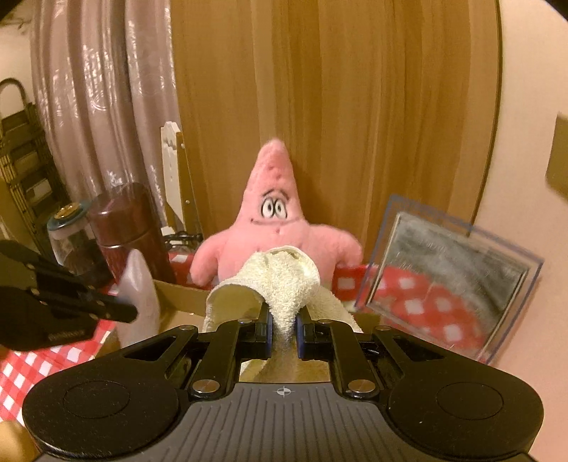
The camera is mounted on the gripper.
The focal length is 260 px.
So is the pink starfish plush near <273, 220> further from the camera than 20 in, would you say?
No.
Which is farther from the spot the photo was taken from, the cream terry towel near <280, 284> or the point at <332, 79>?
point at <332, 79>
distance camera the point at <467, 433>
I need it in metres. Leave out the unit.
0.034
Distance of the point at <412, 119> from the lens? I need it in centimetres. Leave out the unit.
31.5
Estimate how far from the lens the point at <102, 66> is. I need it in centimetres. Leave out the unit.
97.5
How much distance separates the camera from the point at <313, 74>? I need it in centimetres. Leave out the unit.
30.3
